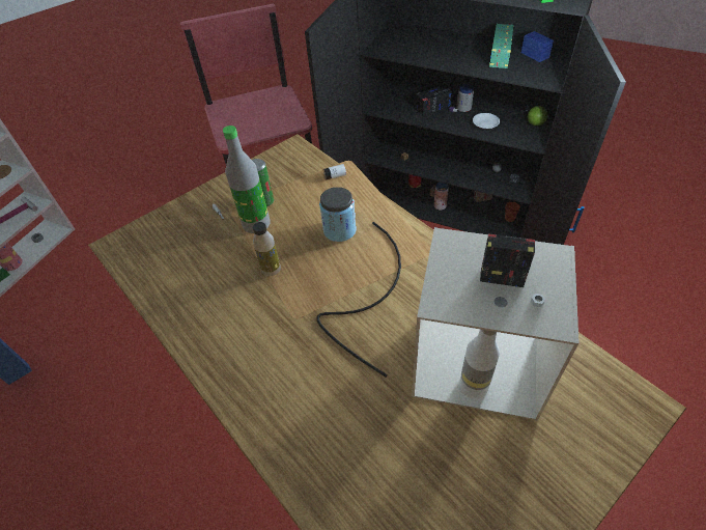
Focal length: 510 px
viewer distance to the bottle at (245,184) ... 49 inches.
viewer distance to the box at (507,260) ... 32 inches.
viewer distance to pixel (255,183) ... 49 inches.
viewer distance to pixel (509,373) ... 41 inches.
